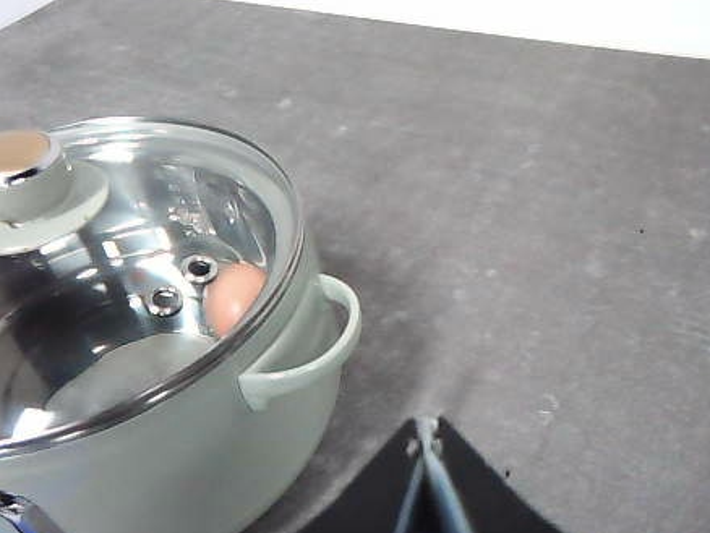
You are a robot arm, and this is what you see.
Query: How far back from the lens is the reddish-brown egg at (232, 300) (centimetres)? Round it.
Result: Its depth is about 42 centimetres.
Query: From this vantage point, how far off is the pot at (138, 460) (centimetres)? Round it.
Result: It's roughly 31 centimetres from the lens.
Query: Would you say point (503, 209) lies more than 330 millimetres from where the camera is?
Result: yes
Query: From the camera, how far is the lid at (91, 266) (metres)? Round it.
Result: It's 0.44 metres away.
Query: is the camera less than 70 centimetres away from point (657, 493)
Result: yes
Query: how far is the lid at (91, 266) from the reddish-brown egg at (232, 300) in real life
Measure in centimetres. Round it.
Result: Approximately 9 centimetres.
